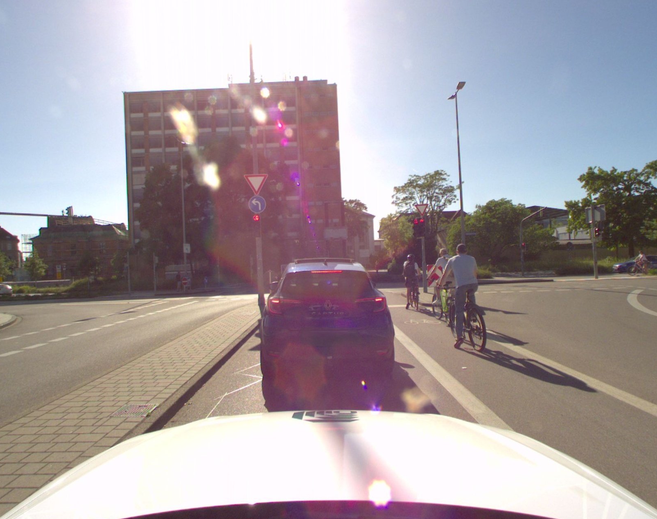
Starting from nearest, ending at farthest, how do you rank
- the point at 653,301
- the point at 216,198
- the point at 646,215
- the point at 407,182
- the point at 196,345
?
the point at 196,345, the point at 653,301, the point at 646,215, the point at 216,198, the point at 407,182

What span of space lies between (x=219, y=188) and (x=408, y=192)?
3506 cm

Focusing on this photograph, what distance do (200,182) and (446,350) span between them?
50032 millimetres

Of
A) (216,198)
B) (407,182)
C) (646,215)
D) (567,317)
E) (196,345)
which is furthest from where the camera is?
(407,182)

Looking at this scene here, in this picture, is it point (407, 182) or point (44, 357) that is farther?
point (407, 182)

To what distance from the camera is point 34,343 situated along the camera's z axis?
8.76 meters

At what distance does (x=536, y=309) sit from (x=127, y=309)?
15543 millimetres

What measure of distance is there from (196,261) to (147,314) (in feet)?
145

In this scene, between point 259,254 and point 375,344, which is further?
point 259,254

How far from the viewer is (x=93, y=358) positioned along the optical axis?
6.81 meters

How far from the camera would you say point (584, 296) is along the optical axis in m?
14.3

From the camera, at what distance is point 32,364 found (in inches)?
257

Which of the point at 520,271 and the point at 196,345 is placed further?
the point at 520,271

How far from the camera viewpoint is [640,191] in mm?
47139

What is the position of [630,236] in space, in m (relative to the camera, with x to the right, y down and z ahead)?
(32.22, -2.43, 43.34)

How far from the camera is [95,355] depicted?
720cm

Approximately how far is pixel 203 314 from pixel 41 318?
752 cm

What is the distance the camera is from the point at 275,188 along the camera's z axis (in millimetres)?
54217

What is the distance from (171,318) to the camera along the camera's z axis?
1214cm

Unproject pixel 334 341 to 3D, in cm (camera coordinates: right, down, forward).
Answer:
(7, 101, 496)

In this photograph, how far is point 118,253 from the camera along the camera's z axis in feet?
247

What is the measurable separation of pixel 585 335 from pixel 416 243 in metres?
31.6

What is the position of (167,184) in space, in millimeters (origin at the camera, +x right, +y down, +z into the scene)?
(-20789, -9419, 50322)
